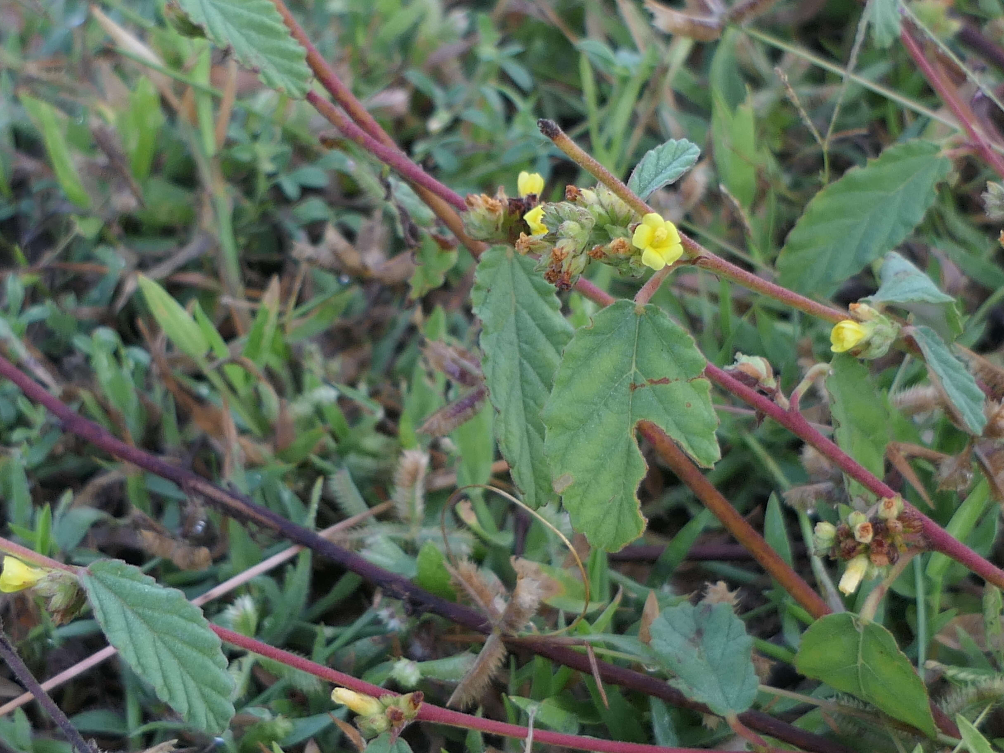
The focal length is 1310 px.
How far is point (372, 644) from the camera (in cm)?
24.8
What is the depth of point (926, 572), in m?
0.237
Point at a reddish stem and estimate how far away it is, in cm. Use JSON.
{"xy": [734, 521], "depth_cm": 23.2}
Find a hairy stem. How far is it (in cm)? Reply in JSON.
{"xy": [685, 240], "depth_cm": 19.2}
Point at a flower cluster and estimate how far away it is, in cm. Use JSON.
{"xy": [574, 229], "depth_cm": 18.8}
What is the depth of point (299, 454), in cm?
27.6
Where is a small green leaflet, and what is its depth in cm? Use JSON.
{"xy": [519, 360], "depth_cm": 20.5}
